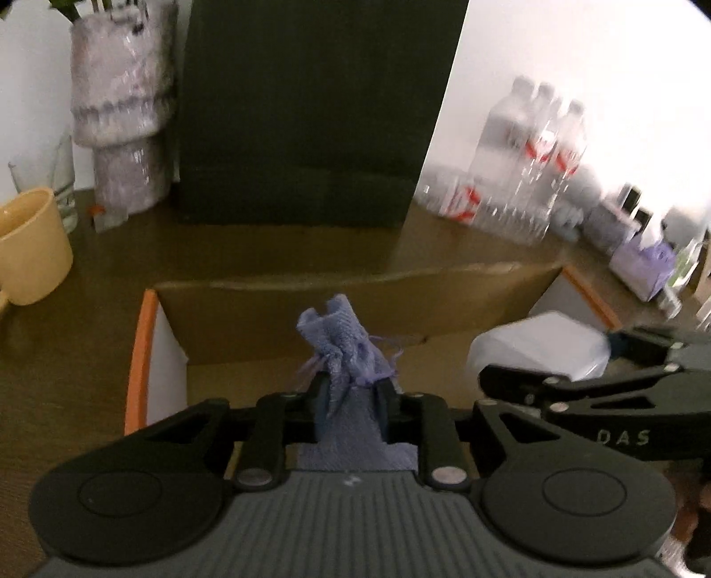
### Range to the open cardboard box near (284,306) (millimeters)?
197 mm

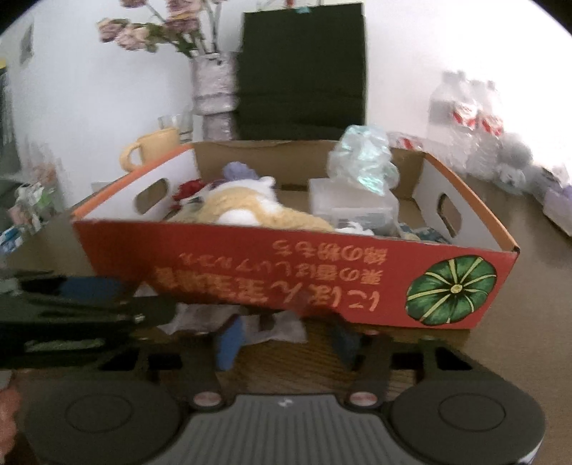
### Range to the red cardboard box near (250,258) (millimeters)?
147 mm

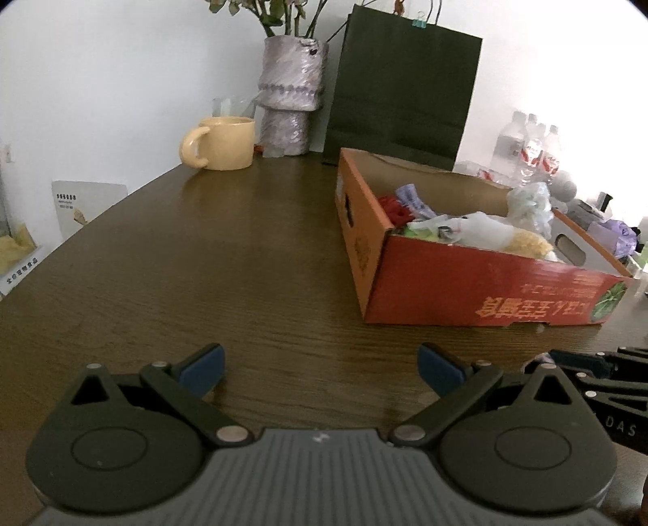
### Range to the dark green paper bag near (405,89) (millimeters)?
466 mm

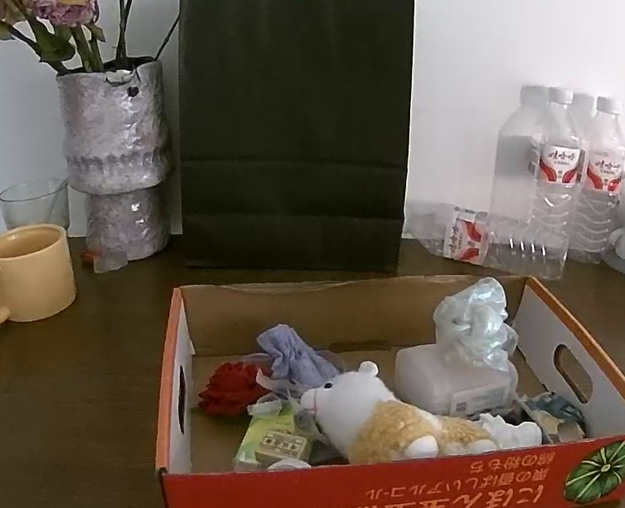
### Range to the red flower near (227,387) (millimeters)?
448 mm

